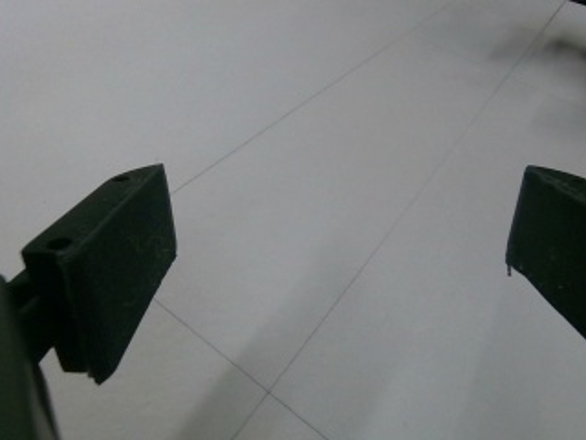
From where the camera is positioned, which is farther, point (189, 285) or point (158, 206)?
point (189, 285)

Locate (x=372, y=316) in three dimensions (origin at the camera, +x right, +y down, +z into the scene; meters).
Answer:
(0.032, 0.039, 0.158)

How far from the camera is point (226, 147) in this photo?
216 mm

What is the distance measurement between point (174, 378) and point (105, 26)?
0.858ft

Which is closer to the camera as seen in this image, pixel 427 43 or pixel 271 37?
pixel 271 37

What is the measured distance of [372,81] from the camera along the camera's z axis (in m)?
0.282

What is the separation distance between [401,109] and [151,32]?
0.187 metres

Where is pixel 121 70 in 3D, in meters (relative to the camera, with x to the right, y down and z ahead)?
(-0.106, -0.093, 0.254)

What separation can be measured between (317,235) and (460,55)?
9.66 inches

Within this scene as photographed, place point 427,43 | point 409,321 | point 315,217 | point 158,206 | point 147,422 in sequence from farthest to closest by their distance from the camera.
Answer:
point 427,43
point 315,217
point 409,321
point 147,422
point 158,206

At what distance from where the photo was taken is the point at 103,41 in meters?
0.274

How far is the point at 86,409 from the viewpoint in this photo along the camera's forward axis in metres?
0.126

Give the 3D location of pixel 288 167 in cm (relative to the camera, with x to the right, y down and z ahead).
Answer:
(-0.2, -2.7, 21.1)

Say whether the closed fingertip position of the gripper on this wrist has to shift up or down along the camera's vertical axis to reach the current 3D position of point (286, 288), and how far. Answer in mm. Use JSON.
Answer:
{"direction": "down", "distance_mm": 33}

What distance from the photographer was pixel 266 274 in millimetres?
166

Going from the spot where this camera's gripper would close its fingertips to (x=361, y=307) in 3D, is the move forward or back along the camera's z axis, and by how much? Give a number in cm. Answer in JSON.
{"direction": "forward", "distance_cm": 5.3}

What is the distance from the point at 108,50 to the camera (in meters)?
0.267

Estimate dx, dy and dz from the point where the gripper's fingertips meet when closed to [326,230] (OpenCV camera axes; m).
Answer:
(0.005, 0.009, 0.078)

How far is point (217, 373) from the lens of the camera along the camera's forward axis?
137 mm

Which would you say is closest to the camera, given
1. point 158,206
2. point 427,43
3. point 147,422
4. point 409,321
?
point 158,206

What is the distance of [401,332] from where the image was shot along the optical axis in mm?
154

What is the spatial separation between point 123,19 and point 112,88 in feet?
0.308

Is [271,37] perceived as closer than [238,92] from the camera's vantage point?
No

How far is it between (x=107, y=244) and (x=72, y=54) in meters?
0.241

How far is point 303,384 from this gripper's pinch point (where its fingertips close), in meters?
0.069

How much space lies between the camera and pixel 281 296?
0.159 metres

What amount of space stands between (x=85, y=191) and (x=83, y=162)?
21 mm
